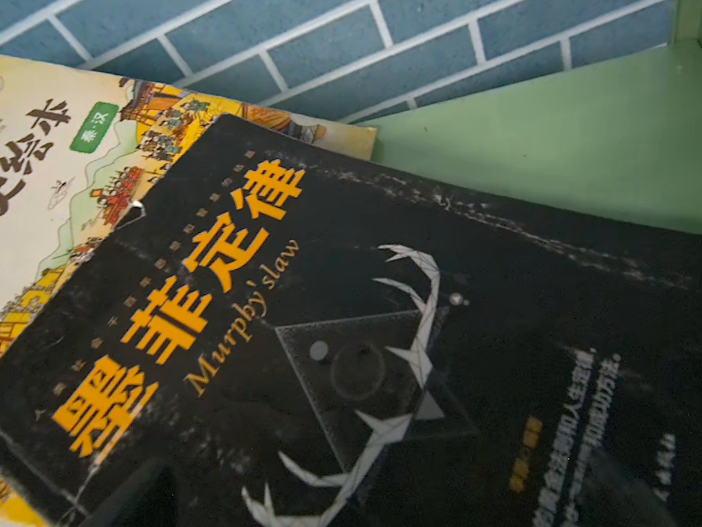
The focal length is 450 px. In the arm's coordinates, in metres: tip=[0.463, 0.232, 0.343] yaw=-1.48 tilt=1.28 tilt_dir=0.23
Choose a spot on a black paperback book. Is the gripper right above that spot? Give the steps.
Black paperback book: at (375, 344)
Where the gripper would land: (413, 512)
Offset right in the picture: about -0.007 m
Offset up in the picture: about 0.043 m
Picture right, in the arm's axes = (cos(yaw), sin(yaw)) = (cos(-1.48), sin(-1.48)) = (0.091, -0.996)
Picture up, in the arm's axes = (-sin(yaw), cos(yaw)) = (0.996, 0.091)
Move = offset right * picture right + offset up * picture up = -0.007 * (0.091, -0.996) + 0.043 * (0.996, 0.091) = (0.042, 0.011) m
Goal = tip + move = (0.463, 0.232) + (0.042, 0.011) = (0.505, 0.243) m
Length of the move = sqrt(0.042^2 + 0.011^2) = 0.043 m
Lined up (within 0.02 m)? 0.043 >= 0.02, so no
